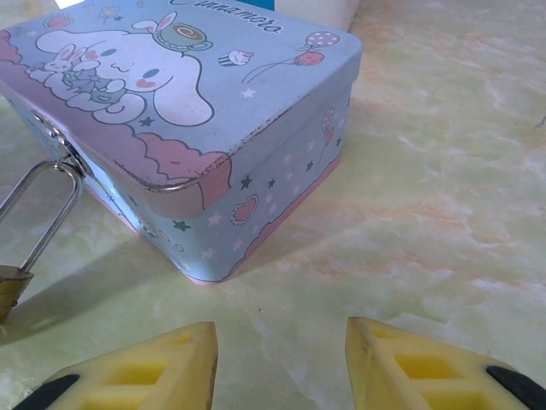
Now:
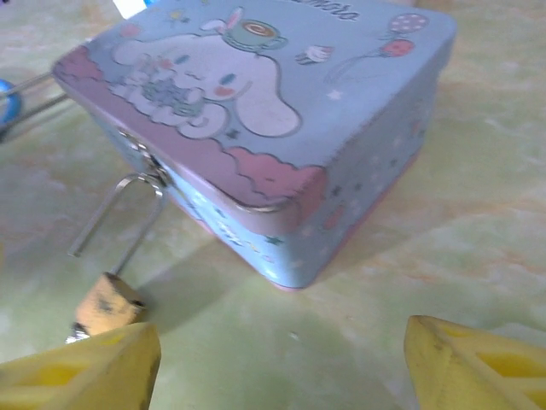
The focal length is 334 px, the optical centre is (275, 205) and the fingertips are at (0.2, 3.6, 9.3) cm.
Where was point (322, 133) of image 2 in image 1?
[231, 125]
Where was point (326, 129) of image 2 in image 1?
[235, 121]
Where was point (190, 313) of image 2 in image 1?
[100, 306]
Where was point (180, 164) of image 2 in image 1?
[89, 146]
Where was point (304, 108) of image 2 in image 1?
[218, 103]
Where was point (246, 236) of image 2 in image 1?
[156, 223]
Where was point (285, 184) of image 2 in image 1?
[188, 166]
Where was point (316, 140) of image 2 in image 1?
[225, 131]
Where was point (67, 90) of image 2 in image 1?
out of view
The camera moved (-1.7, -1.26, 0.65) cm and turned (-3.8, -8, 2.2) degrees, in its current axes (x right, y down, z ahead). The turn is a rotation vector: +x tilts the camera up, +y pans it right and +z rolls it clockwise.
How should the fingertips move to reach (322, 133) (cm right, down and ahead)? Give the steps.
In image 1: (231, 125)
Lens distortion: small
Corrected for the turn = (231, 125) rotated by (3.8, 8, -2.2) degrees = (274, 103)
Disparity in x = 274 - 322 = -48 px
Pixels from centre = 274 - 275 = -1 px
Depth = (focal length * move right - pixels from centre * move ahead) / disparity = (334 * (-1.7) - (-1) * 0.65) / (-48) = (-567.8 - (-0.65)) / (-48) = -567.15 / (-48) = 11.8 cm
Right of the camera = (x - centre x) * depth / focal length = (322 - 275) * 11.8 / 334 = 1.7 cm
Down from the camera = (y - centre y) * depth / focal length = (133 - 205) * 11.8 / 334 = -2.5 cm
From the fingertips = (right, down, depth) - fingertips = (1.7, -2.5, 11.8) - (0.2, 3.6, 9.3) = (1.5, -6.1, 2.5) cm
Between the fingers? no
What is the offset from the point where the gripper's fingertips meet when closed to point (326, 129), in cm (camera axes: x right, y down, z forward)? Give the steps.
In image 1: (235, 121)
Lens distortion: small
Corrected for the turn = (235, 121) rotated by (3.8, 8, -2.2) degrees = (278, 98)
Disparity in x = 278 - 326 = -48 px
Pixels from centre = 278 - 275 = 3 px
Depth = (focal length * move right - pixels from centre * move ahead) / disparity = (334 * (-1.7) - 3 * 0.65) / (-48) = (-567.8 - 1.95) / (-48) = -569.75 / (-48) = 11.9 cm
Right of the camera = (x - centre x) * depth / focal length = (326 - 275) * 11.9 / 334 = 1.8 cm
Down from the camera = (y - centre y) * depth / focal length = (129 - 205) * 11.9 / 334 = -2.7 cm
From the fingertips = (right, down, depth) - fingertips = (1.8, -2.7, 11.9) - (0.2, 3.6, 9.3) = (1.6, -6.3, 2.6) cm
Between the fingers? no
